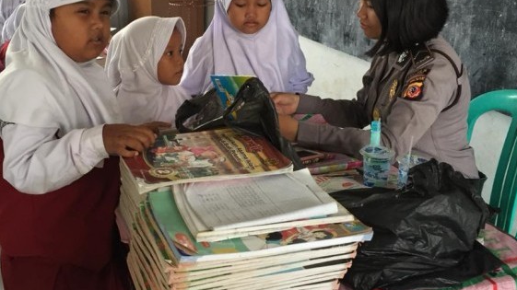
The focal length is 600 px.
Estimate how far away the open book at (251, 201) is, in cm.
98.3
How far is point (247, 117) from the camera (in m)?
1.265
